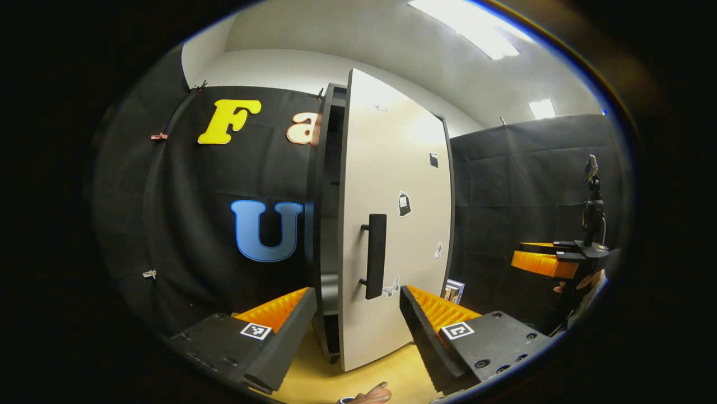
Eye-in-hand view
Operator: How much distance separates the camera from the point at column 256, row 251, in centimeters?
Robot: 65.4 centimeters
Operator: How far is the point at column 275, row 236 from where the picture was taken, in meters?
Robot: 0.700 meters
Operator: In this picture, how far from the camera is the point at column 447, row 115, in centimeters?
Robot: 144.2 centimeters
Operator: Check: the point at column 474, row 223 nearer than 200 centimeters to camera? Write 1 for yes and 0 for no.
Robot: 1
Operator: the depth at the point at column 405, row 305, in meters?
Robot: 0.123 meters
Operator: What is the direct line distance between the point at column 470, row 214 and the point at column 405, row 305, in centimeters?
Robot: 126.9 centimeters
